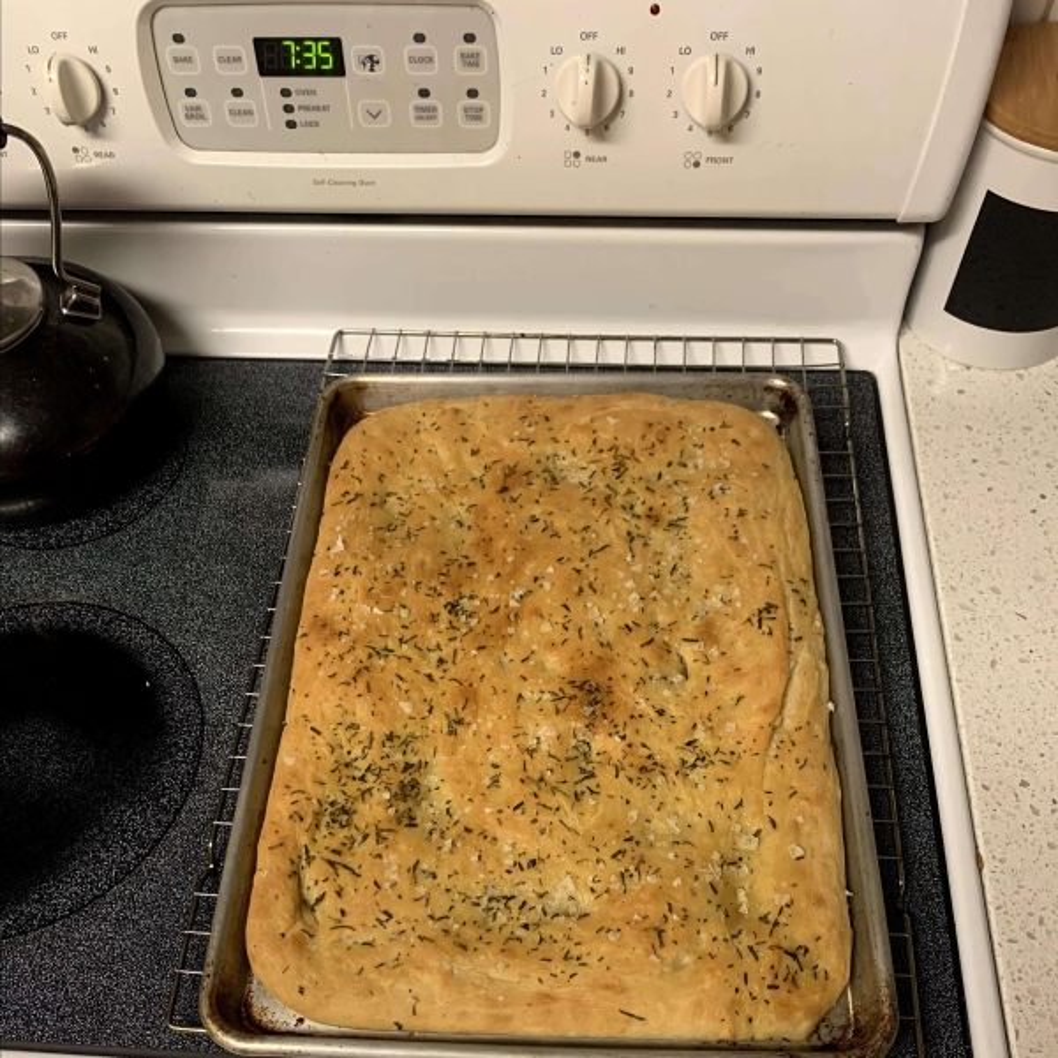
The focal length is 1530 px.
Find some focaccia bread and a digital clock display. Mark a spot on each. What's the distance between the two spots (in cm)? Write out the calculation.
Focaccia bread: pixel (559, 732), depth ≈ 94.1 cm
Digital clock display: pixel (300, 57), depth ≈ 100.1 cm
Offset across the image ≈ 46.4 cm
Depth offset = 100.1 − 94.1 = 6.0 cm
Distance = √(offset across the image² + depth offset²) = √(46.4² + 6.0²) = 46.8 cm
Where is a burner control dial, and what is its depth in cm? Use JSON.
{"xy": [715, 90], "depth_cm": 96.9}
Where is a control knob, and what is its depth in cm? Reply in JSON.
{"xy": [588, 90], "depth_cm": 97.3}
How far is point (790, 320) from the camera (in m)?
1.162
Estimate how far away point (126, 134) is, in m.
1.038
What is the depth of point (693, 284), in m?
1.131
